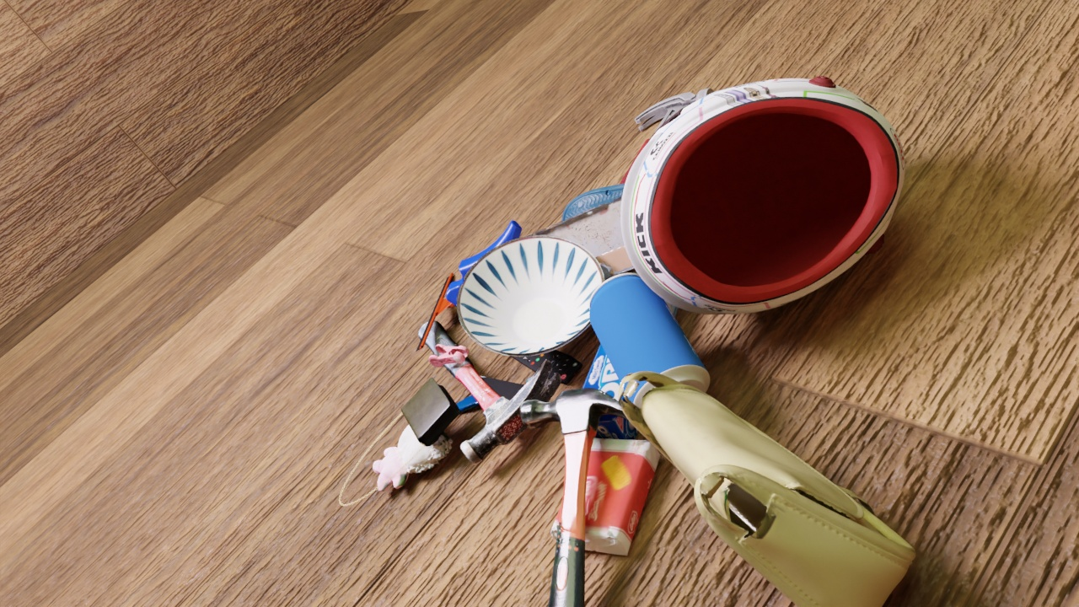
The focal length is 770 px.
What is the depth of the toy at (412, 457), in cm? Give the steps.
Edges: (376, 489), (451, 440)
Actual size ≈ 10.9 cm
Size in the image = sqrt((451 - 376)^2 + (489 - 440)^2) = 90 px
Depth = focal length * actual size / size in the image = 770 * 10.9 / 90 = 93.3 cm
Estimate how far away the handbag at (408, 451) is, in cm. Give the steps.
Edges: (443, 387), (339, 506)
Actual size ≈ 18.6 cm
Size in the image = sqrt((443 - 339)^2 + (506 - 387)^2) = 158 px
Depth = focal length * actual size / size in the image = 770 * 18.6 / 158 = 90.6 cm
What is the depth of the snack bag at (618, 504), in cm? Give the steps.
Edges: (627, 439), (611, 554)
Actual size ≈ 11.4 cm
Size in the image = sqrt((627 - 611)^2 + (554 - 439)^2) = 116 px
Depth = focal length * actual size / size in the image = 770 * 11.4 / 116 = 75.7 cm
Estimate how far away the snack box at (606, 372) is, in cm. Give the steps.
Edges: (668, 305), (627, 440)
Actual size ≈ 15.8 cm
Size in the image = sqrt((668 - 627)^2 + (440 - 305)^2) = 141 px
Depth = focal length * actual size / size in the image = 770 * 15.8 / 141 = 86.3 cm
